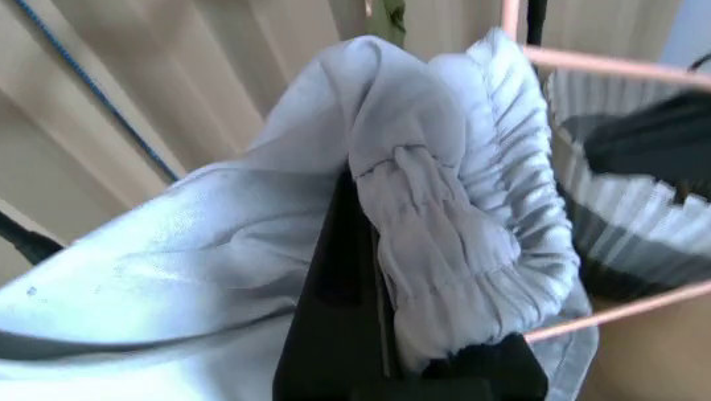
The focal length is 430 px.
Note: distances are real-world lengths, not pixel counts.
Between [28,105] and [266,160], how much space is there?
0.76 meters

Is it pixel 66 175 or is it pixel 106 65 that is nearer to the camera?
pixel 106 65

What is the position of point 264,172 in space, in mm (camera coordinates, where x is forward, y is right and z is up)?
(120, -25, 8)

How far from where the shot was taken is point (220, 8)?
0.69 metres

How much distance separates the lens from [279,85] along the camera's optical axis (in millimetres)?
862

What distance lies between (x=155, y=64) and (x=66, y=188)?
0.946 ft

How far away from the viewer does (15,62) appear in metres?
0.60

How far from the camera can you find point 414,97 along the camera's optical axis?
4.02 inches

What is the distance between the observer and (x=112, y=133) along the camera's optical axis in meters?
0.71

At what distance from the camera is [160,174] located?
0.80m

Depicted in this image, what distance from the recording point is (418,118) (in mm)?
101

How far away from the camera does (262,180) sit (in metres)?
0.12

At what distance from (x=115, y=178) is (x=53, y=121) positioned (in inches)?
6.03

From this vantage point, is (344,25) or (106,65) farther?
(344,25)

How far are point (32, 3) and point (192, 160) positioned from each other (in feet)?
1.14

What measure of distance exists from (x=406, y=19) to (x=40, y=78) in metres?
0.63

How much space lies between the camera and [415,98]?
0.334ft

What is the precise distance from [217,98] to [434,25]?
1.523 feet

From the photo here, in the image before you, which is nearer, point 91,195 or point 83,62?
point 83,62

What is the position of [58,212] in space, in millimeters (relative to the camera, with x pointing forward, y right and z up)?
(770, -534, -21)

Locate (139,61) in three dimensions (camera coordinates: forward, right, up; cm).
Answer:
(68.3, -34.5, 22.2)
